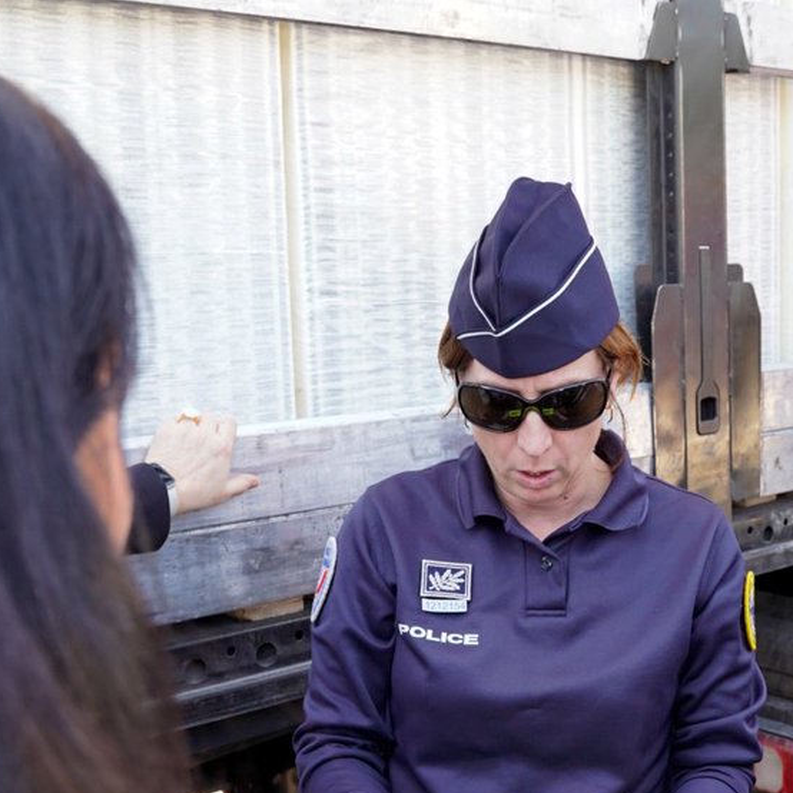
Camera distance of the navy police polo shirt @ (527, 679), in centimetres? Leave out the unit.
173.1
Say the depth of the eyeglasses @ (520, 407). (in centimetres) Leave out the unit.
177.6
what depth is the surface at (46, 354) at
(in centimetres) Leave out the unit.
92.0
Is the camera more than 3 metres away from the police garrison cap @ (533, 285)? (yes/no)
no
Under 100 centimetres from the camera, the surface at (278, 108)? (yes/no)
no
